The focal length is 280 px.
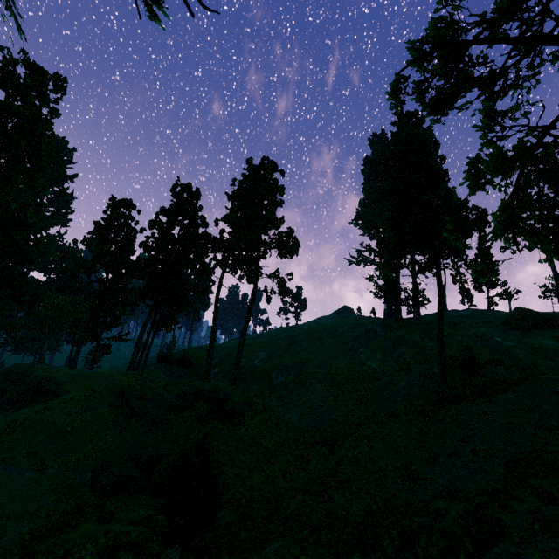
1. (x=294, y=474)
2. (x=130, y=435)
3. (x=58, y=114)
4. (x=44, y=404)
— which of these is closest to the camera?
(x=294, y=474)

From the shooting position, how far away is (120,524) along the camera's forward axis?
12.1 metres

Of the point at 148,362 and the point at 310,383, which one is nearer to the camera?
the point at 310,383

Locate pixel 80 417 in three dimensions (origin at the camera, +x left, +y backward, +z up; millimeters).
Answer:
(19451, -27359, -13551)

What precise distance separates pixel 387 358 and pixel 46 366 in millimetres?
50920

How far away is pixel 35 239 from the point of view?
77.2 m

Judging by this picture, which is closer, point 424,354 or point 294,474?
point 294,474

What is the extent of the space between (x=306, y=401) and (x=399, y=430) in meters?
13.6

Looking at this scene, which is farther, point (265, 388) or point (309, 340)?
point (309, 340)

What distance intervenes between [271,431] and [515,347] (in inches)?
1192

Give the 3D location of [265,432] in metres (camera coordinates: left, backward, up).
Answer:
(1.37, -26.52, -14.54)

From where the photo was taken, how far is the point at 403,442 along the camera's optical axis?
59.9ft

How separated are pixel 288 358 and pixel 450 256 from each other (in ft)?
157

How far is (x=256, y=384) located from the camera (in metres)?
39.7

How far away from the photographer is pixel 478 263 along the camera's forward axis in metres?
8.56

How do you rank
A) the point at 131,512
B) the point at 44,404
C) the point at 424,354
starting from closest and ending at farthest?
1. the point at 131,512
2. the point at 44,404
3. the point at 424,354

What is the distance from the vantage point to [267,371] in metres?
41.6

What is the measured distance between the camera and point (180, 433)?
87.0 feet

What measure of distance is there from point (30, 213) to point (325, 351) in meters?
48.9

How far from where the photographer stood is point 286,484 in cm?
2019

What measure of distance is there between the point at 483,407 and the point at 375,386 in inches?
554

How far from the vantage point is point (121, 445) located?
2572cm

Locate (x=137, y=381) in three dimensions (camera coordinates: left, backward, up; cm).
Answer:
(1658, -3266, -1189)
